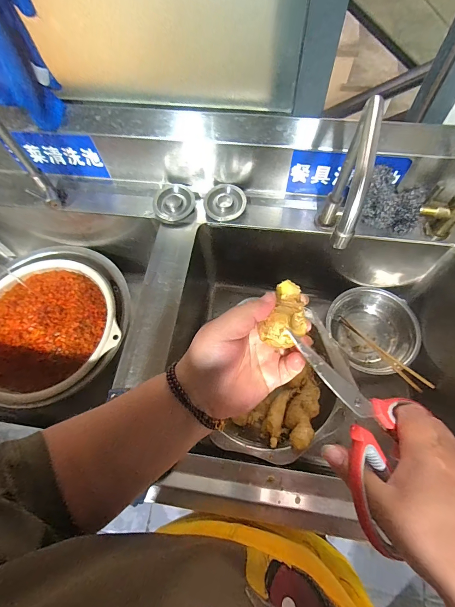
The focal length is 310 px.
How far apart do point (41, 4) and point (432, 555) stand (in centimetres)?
78.3

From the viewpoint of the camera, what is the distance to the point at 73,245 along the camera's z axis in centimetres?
77.2

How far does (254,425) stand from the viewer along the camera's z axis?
651 millimetres

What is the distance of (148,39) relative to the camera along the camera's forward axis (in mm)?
526

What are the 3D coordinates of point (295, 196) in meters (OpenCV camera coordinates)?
(0.137, -0.217, 0.624)

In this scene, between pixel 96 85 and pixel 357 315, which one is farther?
pixel 357 315

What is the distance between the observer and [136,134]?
1.849ft

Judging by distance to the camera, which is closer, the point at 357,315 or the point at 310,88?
the point at 310,88

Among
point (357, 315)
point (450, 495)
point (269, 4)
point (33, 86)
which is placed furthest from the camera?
point (357, 315)

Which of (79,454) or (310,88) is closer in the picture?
(79,454)

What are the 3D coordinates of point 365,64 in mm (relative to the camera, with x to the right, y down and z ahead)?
(681, -1181, 1532)

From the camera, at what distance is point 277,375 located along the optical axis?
26.7 cm

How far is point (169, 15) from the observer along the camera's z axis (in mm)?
488

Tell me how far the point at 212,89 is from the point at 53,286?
544 mm

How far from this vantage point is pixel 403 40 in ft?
5.82

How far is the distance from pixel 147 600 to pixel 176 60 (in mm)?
713

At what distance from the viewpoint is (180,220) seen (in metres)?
0.62

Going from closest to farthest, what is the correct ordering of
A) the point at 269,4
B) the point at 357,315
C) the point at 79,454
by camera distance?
the point at 79,454 → the point at 269,4 → the point at 357,315

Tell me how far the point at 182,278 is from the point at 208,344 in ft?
1.09

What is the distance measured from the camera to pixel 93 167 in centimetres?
63.7

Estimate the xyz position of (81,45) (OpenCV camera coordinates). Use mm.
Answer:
(-249, -440, 529)

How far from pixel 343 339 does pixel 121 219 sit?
23.00 inches

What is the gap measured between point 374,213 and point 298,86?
0.808ft
